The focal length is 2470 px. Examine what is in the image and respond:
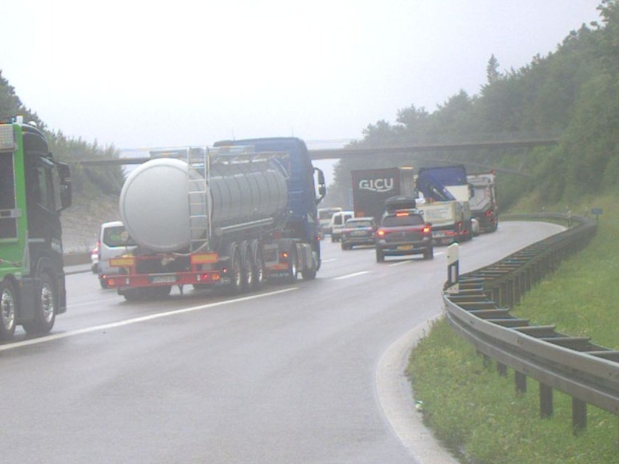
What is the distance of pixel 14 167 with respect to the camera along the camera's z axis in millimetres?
36347

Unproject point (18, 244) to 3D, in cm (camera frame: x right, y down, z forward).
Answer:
(-430, 18, 3646)

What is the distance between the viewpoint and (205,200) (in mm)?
51992

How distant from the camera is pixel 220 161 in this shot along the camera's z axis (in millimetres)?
52082

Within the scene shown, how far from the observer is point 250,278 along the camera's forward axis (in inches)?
2069

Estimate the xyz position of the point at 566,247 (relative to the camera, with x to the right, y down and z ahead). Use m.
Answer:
(5.48, 0.35, 53.19)

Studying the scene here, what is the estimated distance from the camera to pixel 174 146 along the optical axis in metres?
53.2

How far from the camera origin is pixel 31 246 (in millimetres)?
36465

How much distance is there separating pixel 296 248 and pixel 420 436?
129 ft

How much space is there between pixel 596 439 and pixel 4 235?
1912 cm

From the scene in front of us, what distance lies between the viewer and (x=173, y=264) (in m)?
54.0

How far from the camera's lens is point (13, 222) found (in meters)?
36.4

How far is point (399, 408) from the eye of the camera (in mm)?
22194

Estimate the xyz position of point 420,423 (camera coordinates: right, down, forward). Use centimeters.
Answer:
(92, 157, 2047)
